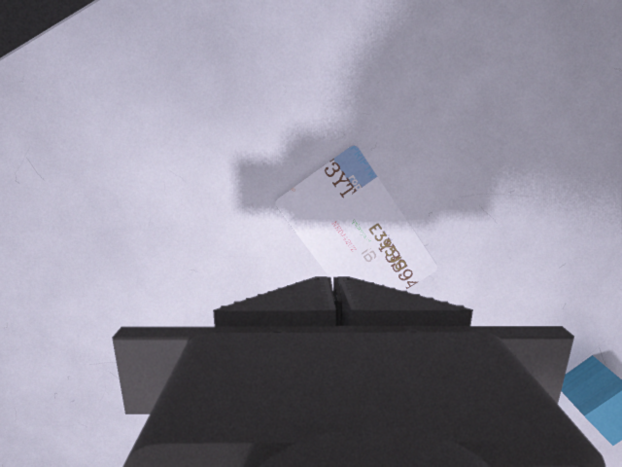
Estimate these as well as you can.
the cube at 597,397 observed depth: 0.211 m
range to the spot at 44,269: 0.221 m
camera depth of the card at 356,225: 0.210 m
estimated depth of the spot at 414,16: 0.182 m
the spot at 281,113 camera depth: 0.195 m
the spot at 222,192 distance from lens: 0.207 m
